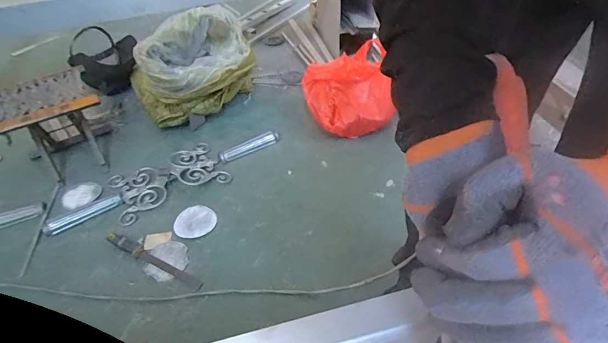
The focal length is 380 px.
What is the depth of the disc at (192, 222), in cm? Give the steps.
Opposite edges: (173, 222), (217, 222)
Physical span ~ 12.2 cm
Span in pixels = 217 - 173 = 44 px
Distance = focal length * physical span / span in pixels = 380 * 12.2 / 44 = 105.4 cm
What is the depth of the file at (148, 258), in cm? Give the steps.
Opposite edges: (108, 233), (200, 288)
Physical span ~ 27.3 cm
Span in pixels = sqrt((200 - 108)**2 + (288 - 233)**2) = 107 px
Distance = focal length * physical span / span in pixels = 380 * 27.3 / 107 = 97.0 cm
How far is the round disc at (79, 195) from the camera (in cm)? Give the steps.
Opposite edges: (60, 202), (101, 186)
Physical span ~ 13.3 cm
Span in pixels = sqrt((101 - 60)**2 + (202 - 186)**2) = 44 px
Distance = focal length * physical span / span in pixels = 380 * 13.3 / 44 = 114.9 cm
